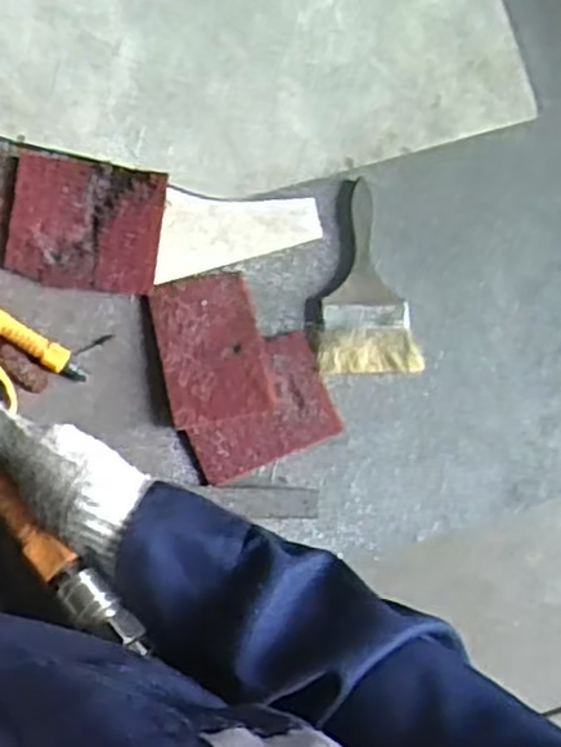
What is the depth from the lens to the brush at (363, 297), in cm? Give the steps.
Opposite edges: (356, 178), (414, 373)
Actual size across the line of sight ~ 21.1 cm
Size in the image = sqrt((414 - 356)**2 + (373 - 178)**2) = 203 px
Focal length ~ 870 px
Depth = focal length * actual size / size in the image = 870 * 21.1 / 203 = 90.4 cm
